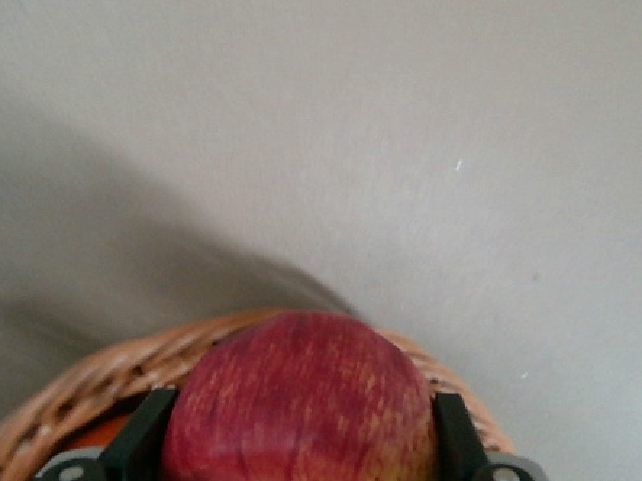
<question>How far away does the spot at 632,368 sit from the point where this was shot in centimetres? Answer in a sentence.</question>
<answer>The estimated depth of the spot at 632,368 from the camera is 34.6 cm.</answer>
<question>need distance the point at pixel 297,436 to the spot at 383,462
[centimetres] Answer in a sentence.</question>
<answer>The point at pixel 297,436 and the spot at 383,462 are 1.9 cm apart.</answer>
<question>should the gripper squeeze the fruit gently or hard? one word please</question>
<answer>gently</answer>
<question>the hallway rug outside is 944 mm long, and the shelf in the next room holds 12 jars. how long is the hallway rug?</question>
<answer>the hallway rug is 944 mm long.</answer>
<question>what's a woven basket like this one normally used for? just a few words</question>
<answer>holding or carrying things</answer>
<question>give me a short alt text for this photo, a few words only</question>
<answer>gripper around a red apple over a wicker basket</answer>
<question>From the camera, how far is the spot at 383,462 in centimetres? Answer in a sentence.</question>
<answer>The camera sees the spot at 383,462 at a depth of 11.9 cm.</answer>
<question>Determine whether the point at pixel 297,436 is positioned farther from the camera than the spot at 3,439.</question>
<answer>No.</answer>
